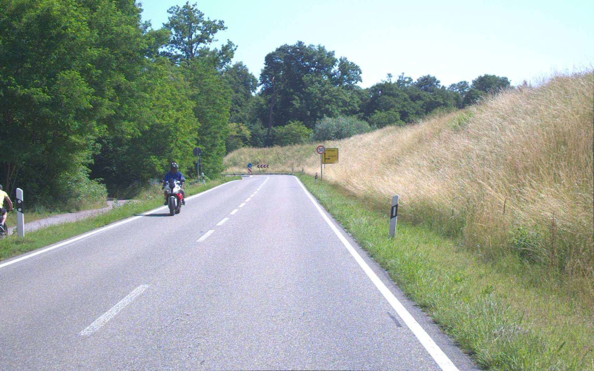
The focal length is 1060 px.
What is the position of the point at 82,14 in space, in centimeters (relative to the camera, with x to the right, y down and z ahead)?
(-926, -720, 4610)

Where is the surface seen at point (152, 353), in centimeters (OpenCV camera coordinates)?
(-115, 138, 855)

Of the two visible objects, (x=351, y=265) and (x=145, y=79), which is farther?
(x=145, y=79)

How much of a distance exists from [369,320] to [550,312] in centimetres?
181

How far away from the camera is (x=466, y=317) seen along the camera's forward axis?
387 inches

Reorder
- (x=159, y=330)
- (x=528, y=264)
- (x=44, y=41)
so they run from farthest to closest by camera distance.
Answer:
1. (x=44, y=41)
2. (x=528, y=264)
3. (x=159, y=330)

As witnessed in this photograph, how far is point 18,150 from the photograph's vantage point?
152 ft

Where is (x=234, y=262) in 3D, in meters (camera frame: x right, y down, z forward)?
(-0.95, 1.25, 16.45)

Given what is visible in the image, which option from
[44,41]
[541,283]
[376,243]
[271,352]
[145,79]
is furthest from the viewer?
[145,79]

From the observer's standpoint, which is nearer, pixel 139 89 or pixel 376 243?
pixel 376 243

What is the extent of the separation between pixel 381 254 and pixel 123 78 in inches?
1263

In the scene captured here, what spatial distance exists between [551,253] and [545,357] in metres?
8.59

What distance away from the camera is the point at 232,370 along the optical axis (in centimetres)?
782

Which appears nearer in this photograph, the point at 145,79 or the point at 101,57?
the point at 101,57

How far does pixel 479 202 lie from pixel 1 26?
30.3 meters

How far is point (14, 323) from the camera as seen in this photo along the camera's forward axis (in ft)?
33.2

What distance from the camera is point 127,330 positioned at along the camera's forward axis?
973cm

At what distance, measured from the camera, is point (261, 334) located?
9.60 metres

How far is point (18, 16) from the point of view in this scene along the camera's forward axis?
4631cm

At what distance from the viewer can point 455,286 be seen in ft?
39.4

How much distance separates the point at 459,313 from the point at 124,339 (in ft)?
10.8

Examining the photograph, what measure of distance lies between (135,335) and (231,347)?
1.12 meters

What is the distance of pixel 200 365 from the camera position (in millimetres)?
8039
